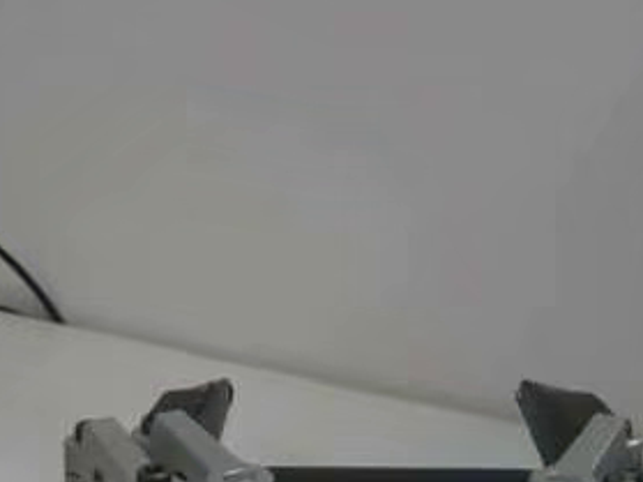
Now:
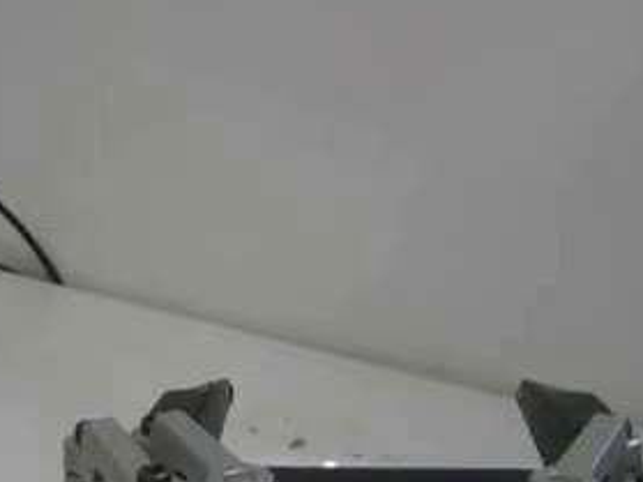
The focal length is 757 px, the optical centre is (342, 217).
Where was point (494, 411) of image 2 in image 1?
[495, 435]
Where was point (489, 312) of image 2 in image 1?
[486, 335]
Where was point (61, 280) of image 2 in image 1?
[61, 318]
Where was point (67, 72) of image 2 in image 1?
[57, 113]
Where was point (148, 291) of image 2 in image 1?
[146, 327]
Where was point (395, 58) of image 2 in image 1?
[381, 88]
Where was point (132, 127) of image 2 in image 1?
[124, 165]
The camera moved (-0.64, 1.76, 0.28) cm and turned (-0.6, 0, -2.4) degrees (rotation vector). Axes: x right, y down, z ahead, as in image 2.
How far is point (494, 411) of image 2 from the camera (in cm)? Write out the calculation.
Match in image 1: (495, 435)
Lens distortion: small
Corrected for the turn = (495, 435) rotated by (0.6, 0, 2.4) degrees = (485, 433)
Shift in y = 433 - 411 = 22 px
Pixels from centre = 433 - 217 = 216 px
Depth = (focal length · move down - pixels from centre · move ahead) / shift = (757 · 1.76 - 216 · 0.28) / 22 = (1332.32 - 60.48) / 22 = 1271.84 / 22 = 57.8 cm
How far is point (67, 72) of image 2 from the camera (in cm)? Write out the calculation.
Match in image 1: (57, 113)
Lens distortion: small
Corrected for the turn = (57, 113) rotated by (0.6, 0, 2.4) degrees = (61, 93)
Shift in y = 93 - 72 = 21 px
Pixels from centre = 93 - 217 = -124 px
Depth = (focal length · move down - pixels from centre · move ahead) / shift = (757 · 1.76 - (-124) · 0.28) / 21 = (1332.32 - (-34.72)) / 21 = 1367.04 / 21 = 65.1 cm
